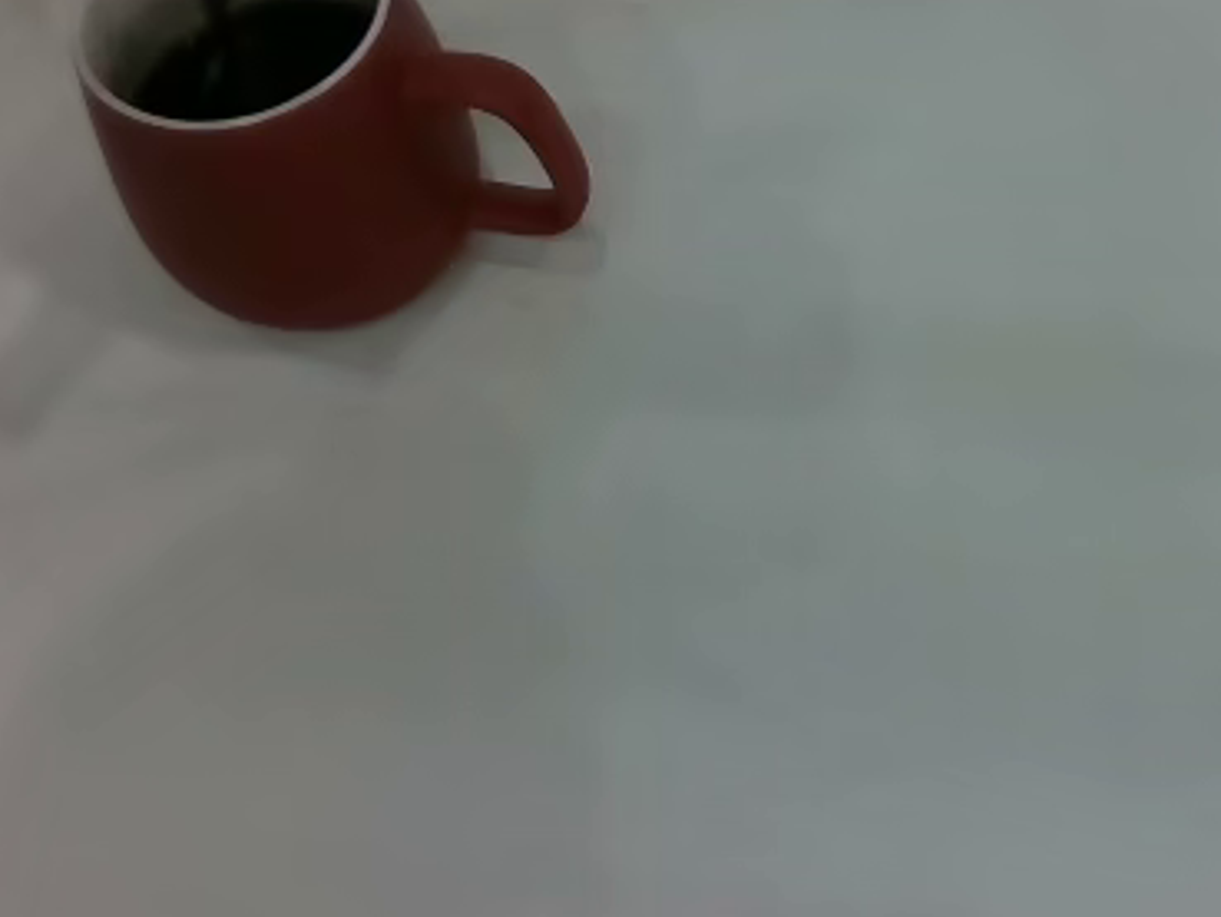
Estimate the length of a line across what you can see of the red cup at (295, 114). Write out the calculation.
Physical size ≈ 9.5 cm
Edge pixels: (123, 201), (439, 43)
Size in pixels = √((439 − 123)² + (201 − 43)²) = 353 px
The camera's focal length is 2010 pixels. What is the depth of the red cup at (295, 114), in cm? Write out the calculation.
Depth = focal length × physical size / size in pixels = 2010 × 9.5 / 353 = 54.1 cm
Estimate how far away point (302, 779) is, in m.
0.513
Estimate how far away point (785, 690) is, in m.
0.524
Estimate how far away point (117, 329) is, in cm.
57.9
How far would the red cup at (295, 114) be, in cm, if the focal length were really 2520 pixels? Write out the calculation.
Depth = focal length × physical size / size in pixels = 2520 × 9.5 / 353 = 67.8 cm
